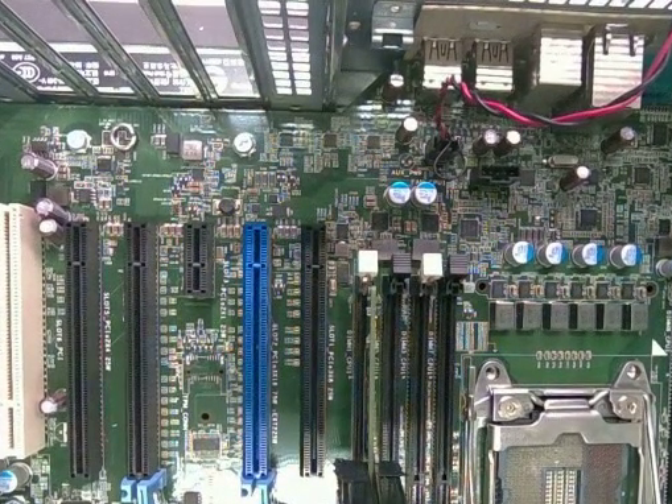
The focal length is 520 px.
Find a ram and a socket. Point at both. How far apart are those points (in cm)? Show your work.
Ram: pixel (375, 389), depth ≈ 19.0 cm
Socket: pixel (563, 475), depth ≈ 19.7 cm
Offset across the image ≈ 8.0 cm
Depth offset = 19.7 − 19.0 = 0.7 cm
Total distance = √(offset across the image² + depth offset²) = √(8.0² + 0.7²) = 8.0 cm
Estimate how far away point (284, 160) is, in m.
0.188
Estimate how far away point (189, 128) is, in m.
0.185
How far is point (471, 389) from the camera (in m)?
0.193
